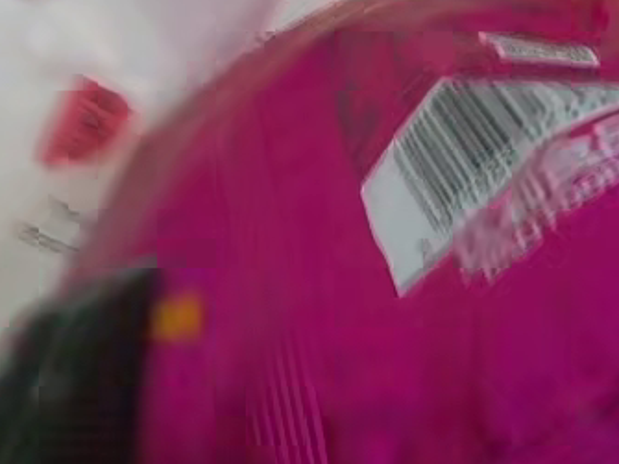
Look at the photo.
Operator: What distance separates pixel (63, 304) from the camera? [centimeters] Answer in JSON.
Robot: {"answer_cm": 8.9}
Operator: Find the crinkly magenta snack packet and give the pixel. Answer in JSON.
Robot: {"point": [520, 352]}
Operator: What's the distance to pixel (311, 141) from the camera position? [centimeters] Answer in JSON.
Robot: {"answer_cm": 11.0}
